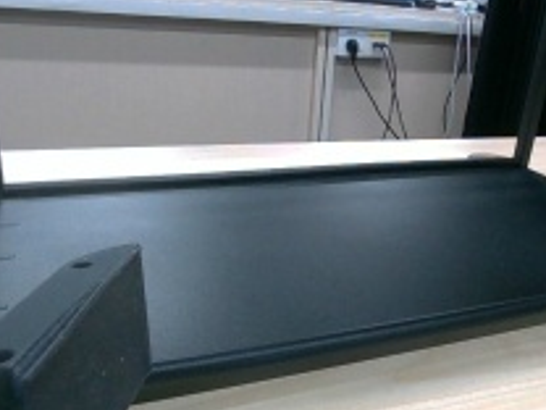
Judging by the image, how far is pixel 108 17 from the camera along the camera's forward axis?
1.404 meters

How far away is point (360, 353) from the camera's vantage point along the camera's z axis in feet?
0.627

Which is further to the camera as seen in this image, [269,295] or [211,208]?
[211,208]

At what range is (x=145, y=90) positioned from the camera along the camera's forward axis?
1487mm

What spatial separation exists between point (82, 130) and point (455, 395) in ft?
4.694

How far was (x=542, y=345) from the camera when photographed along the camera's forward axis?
0.207 m

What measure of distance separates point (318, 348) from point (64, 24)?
1.383 m

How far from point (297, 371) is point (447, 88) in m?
1.651

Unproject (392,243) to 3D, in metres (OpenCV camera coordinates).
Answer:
(0.056, 0.018, 0.264)

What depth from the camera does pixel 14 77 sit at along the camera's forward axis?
1.400 meters

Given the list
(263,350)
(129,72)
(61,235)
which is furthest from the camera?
(129,72)

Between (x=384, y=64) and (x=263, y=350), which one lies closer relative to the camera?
(x=263, y=350)

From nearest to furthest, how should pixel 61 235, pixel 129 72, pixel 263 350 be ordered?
pixel 263 350
pixel 61 235
pixel 129 72

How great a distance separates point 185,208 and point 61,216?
0.057 meters

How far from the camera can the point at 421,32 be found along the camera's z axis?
5.286 feet

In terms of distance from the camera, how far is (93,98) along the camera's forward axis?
4.800ft

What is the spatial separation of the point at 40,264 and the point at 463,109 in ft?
5.534

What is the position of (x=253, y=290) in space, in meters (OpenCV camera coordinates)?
(-0.007, 0.033, 0.217)

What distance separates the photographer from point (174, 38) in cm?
145.9

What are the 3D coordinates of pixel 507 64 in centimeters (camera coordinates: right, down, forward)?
(62.6, -37.4, 147.8)

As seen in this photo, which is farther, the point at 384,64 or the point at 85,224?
the point at 384,64

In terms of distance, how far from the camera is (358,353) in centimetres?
19.0

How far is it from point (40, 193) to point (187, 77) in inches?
48.86
